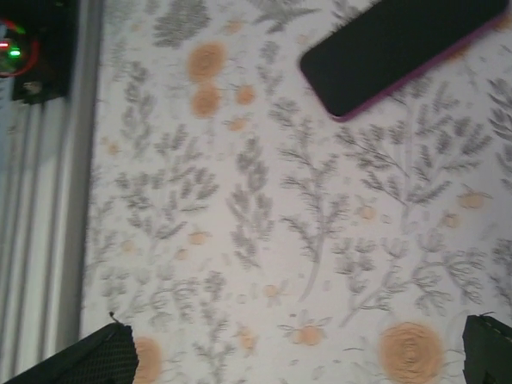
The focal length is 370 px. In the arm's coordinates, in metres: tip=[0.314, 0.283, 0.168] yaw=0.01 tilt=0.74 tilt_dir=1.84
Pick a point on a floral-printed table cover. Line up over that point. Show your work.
Floral-printed table cover: at (306, 240)
Going straight down, the gripper lands at: (361, 322)
Offset right in the image ≈ -0.037 m
Offset up in the image ≈ 0.057 m
Image right, in the arm's axes = (cos(yaw), sin(yaw)) = (cos(0.01), sin(0.01)) = (1.000, 0.010)
Image up, in the arm's axes = (-sin(yaw), cos(yaw)) = (-0.010, 1.000)
Move = offset right × image right + offset up × image up = -0.037 × (1.000, 0.010) + 0.057 × (-0.010, 1.000) = (-0.038, 0.057) m
Target = tip + move = (0.314, 0.283) + (-0.038, 0.057) = (0.276, 0.340) m
Length of the move = √((-0.038)² + 0.057²) = 0.069 m
Lined up already (within 0.02 m)? 0.069 ≥ 0.02, so no
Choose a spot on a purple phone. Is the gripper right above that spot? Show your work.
Purple phone: at (407, 32)
Going straight down, the gripper lands at: (361, 322)
Offset right in the image ≈ 0.045 m
Offset up in the image ≈ 0.207 m
Image right, in the arm's axes = (cos(yaw), sin(yaw)) = (cos(0.01), sin(0.01)) = (1.000, 0.010)
Image up, in the arm's axes = (-sin(yaw), cos(yaw)) = (-0.010, 1.000)
Move = offset right × image right + offset up × image up = 0.045 × (1.000, 0.010) + 0.207 × (-0.010, 1.000) = (0.043, 0.207) m
Target = tip + move = (0.314, 0.283) + (0.043, 0.207) = (0.357, 0.490) m
Length of the move = √(0.043² + 0.207²) = 0.211 m
Lined up (within 0.02 m)? 0.211 ≥ 0.02, so no
